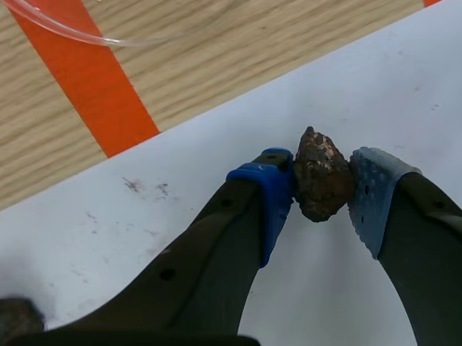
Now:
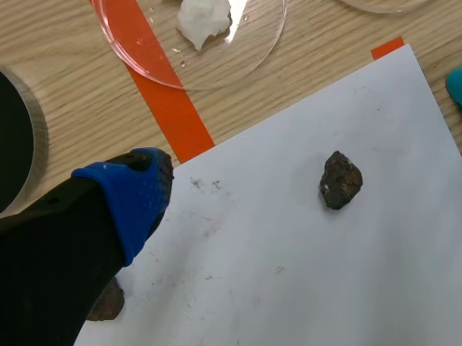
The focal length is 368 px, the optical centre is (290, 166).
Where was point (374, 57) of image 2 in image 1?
[426, 1]
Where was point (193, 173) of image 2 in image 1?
[127, 172]
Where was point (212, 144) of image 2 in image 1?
[156, 131]
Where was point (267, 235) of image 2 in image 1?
hidden
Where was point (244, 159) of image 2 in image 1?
[204, 155]
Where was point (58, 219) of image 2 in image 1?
on the gripper
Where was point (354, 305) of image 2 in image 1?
[345, 336]
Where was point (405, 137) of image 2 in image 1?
[450, 132]
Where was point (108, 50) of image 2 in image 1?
out of view
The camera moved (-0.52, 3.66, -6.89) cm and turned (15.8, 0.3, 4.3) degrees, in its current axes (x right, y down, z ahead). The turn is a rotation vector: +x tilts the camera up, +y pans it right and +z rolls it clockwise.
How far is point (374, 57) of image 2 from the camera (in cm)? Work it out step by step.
Same point in image 1: (426, 1)
Lens distortion: small
With the camera's turn undone = (426, 1) rotated by (-15.8, -0.3, -4.3) degrees = (405, 104)
Parallax in y = 104 − 57 = 47 px
Pixels from centre = 104 − 166 = -62 px
Depth = (focal length × move down − pixels from centre × move ahead) / parallax = (368 × 3.66 − (-62) × (-6.89)) / 47 = (1346.88 − 427.18) / 47 = 919.7 / 47 = 19.6 cm
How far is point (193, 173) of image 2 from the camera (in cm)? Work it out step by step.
Same point in image 1: (127, 172)
Lens distortion: small
With the camera's turn undone = (127, 172) rotated by (-15.8, -0.3, -4.3) degrees = (122, 290)
Parallax in y = 290 − 173 = 117 px
Pixels from centre = 290 − 166 = 124 px
Depth = (focal length × move down − pixels from centre × move ahead) / parallax = (368 × 3.66 − 124 × (-6.89)) / 117 = (1346.88 − (-854.36)) / 117 = 2201.24 / 117 = 18.8 cm
